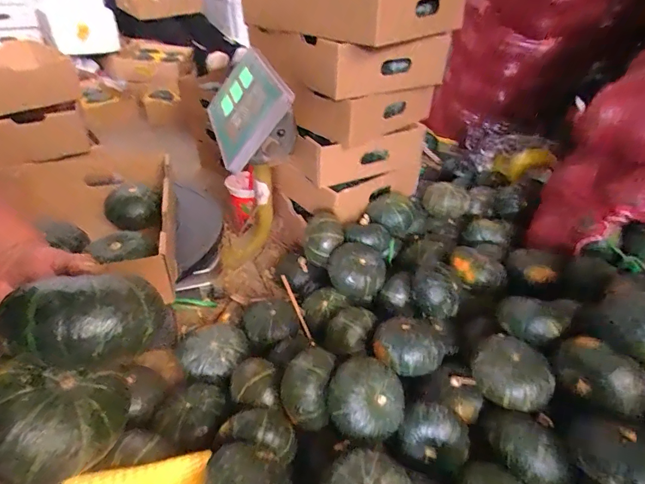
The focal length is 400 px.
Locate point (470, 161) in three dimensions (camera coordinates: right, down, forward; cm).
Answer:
(43.8, -24.0, 116.9)

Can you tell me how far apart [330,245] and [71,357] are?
0.50m

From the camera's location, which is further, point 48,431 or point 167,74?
point 167,74

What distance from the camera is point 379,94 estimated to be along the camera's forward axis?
2.406 ft

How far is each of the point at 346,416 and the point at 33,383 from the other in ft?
0.99

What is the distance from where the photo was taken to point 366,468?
0.40 m

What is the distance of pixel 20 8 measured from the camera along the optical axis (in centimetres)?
167.6

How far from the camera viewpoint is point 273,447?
0.46 metres

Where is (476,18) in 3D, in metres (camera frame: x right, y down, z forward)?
(0.372, -0.537, 0.949)

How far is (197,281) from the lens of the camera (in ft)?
2.22

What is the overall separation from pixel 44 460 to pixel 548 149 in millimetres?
1155

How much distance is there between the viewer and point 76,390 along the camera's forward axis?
0.942 ft

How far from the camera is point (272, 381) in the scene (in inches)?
20.05

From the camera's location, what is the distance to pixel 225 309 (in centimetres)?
72.2

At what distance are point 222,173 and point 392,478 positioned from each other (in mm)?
938

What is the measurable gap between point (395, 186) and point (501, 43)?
0.47 metres

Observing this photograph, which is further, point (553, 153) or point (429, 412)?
point (553, 153)

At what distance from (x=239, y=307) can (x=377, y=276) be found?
261 millimetres

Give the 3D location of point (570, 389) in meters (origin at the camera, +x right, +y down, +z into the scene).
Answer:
(0.297, 0.177, 0.473)

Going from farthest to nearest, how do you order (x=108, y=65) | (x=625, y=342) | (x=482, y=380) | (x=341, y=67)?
(x=108, y=65), (x=341, y=67), (x=482, y=380), (x=625, y=342)

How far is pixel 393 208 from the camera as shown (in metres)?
0.78

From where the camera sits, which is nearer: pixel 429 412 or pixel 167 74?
pixel 429 412

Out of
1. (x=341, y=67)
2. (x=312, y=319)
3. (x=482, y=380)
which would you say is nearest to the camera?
(x=482, y=380)
